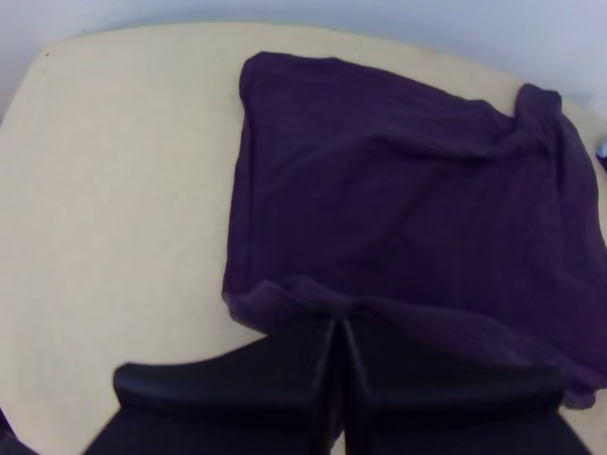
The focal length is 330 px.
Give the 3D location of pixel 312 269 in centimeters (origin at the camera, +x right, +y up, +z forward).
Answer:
(0.7, -3.4, 26.8)

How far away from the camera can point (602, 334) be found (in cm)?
27.1

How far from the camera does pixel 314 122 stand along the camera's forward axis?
0.318m

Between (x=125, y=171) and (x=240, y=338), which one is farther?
(x=125, y=171)

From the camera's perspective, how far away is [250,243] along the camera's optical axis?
270mm

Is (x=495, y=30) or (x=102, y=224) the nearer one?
(x=102, y=224)

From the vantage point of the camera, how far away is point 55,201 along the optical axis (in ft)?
0.846

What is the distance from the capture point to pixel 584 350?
263 millimetres

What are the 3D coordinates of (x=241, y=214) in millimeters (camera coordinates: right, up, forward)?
(-53, 11, 279)

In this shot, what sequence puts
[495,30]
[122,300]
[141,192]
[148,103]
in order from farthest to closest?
[495,30] > [148,103] > [141,192] > [122,300]

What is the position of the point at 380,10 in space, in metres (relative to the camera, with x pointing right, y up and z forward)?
(0.103, 0.315, 0.390)

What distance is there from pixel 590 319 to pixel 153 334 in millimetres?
477

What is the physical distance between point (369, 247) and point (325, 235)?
0.132 feet

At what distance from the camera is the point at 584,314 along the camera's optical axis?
279 millimetres

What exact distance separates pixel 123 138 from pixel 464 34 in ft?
1.675

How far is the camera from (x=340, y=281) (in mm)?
270

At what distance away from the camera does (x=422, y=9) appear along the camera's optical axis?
38.3cm

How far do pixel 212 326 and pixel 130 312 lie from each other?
7.2cm

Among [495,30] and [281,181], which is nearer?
[281,181]

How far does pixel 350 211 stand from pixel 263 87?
0.162 m

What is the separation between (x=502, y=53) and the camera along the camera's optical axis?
1.459ft

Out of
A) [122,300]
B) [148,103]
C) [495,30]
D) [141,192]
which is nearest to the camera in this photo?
[122,300]

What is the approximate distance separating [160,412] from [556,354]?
380 millimetres
